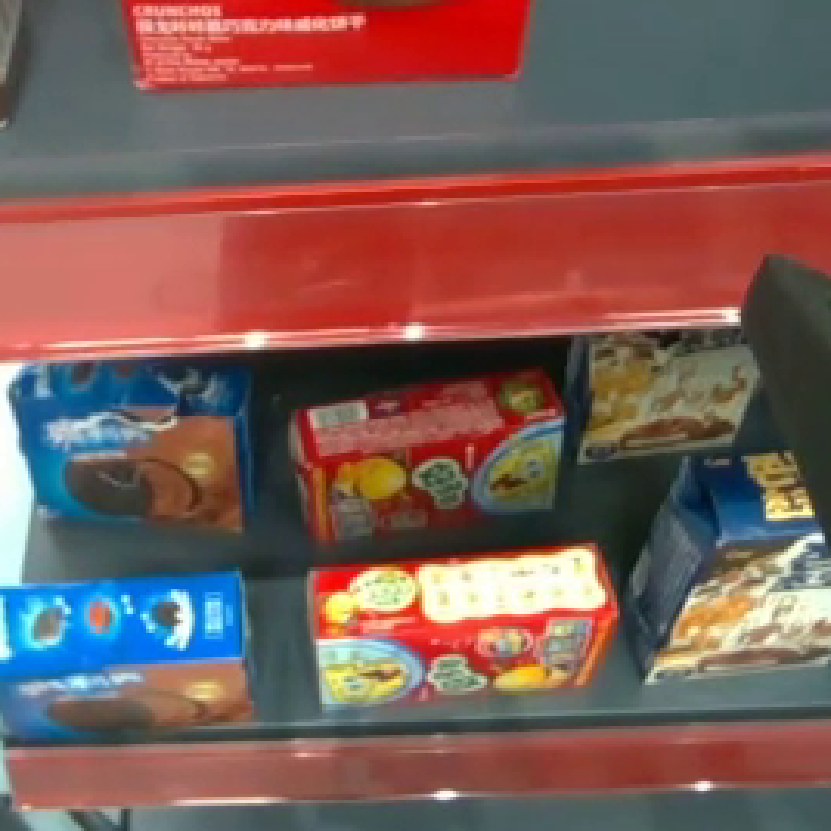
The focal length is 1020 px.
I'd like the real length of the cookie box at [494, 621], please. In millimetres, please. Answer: 129 millimetres
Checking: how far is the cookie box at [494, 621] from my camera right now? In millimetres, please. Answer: 428 millimetres
